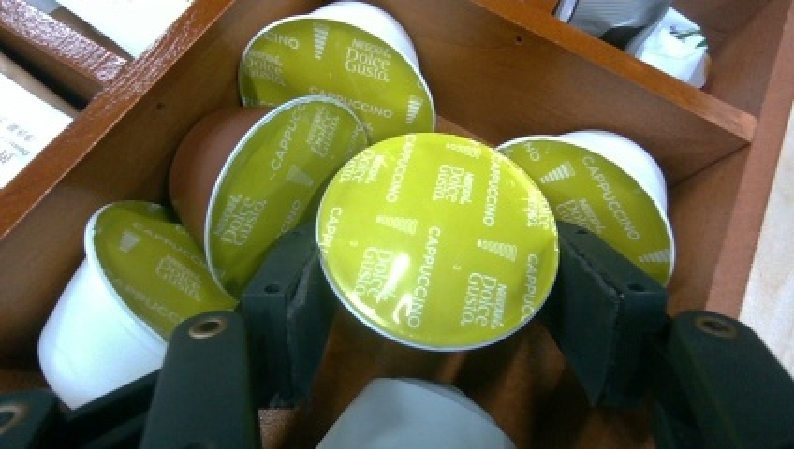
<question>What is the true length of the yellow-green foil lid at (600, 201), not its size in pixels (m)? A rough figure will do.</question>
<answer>0.04 m</answer>
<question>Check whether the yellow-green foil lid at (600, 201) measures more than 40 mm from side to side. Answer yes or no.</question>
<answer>No</answer>
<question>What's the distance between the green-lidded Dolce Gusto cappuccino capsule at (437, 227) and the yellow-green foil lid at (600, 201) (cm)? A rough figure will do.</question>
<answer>4 cm</answer>
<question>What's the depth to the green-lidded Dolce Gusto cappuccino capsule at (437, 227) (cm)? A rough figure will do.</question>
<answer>8 cm</answer>
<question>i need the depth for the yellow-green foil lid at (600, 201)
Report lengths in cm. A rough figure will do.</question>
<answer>8 cm</answer>
